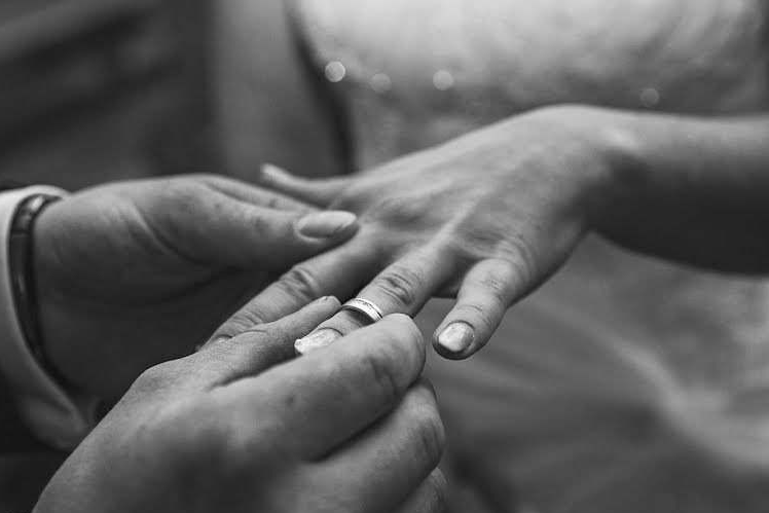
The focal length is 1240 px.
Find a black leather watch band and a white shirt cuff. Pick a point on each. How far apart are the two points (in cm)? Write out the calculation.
Black leather watch band: at (26, 273), depth ≈ 47.1 cm
White shirt cuff: at (7, 334), depth ≈ 46.2 cm
Offset across the image ≈ 2.3 cm
Depth offset = 47.1 - 46.2 = 0.9 cm
Straight-line distance = √(offset across the image² + depth offset²) = √(2.3² + 0.9²) = 2.5 cm
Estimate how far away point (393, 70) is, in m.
0.566
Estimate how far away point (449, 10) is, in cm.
56.0
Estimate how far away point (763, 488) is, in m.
0.553
